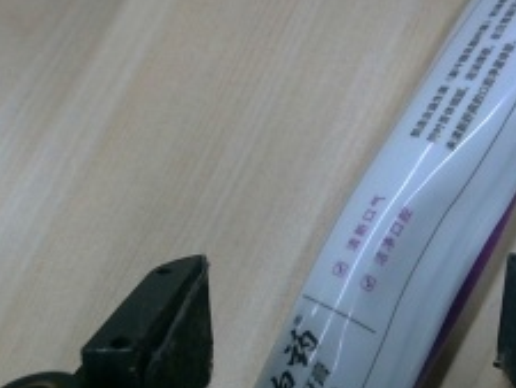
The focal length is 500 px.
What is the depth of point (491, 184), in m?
0.112
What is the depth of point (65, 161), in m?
0.163
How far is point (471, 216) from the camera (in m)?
0.112
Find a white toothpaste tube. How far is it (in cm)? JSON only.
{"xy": [425, 212], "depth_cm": 10.8}
